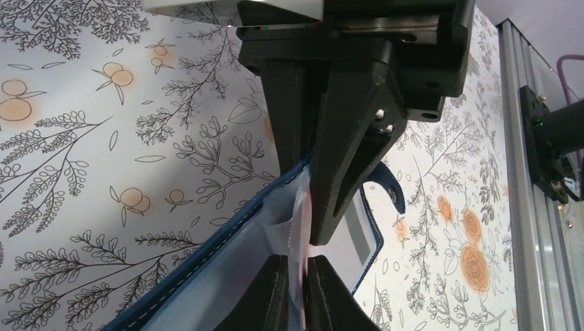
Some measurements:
Relative to the camera, point (439, 21) sits at a depth of 0.10 metres.
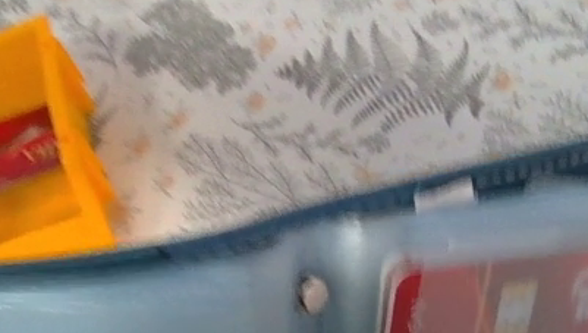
Relative to the camera, point (194, 187) sits at a depth of 0.46 metres.
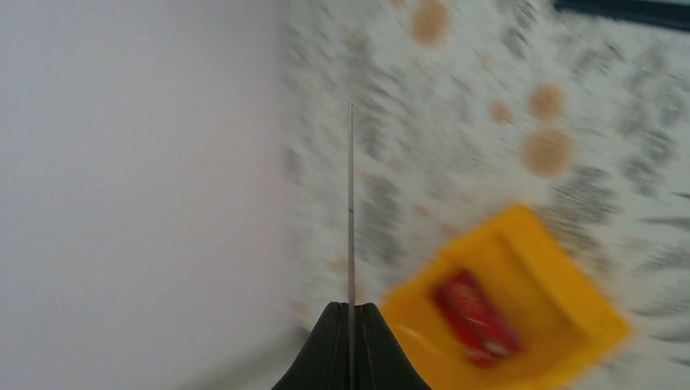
Relative to the camera, point (85, 374) sits at a depth of 0.44 metres.
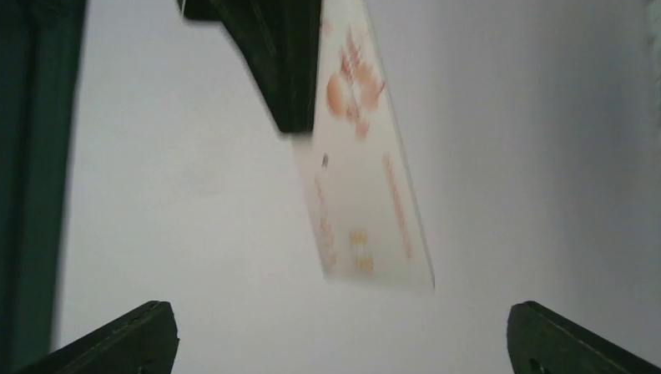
Relative to the camera, point (570, 16) sits at a depth of 0.57 metres.
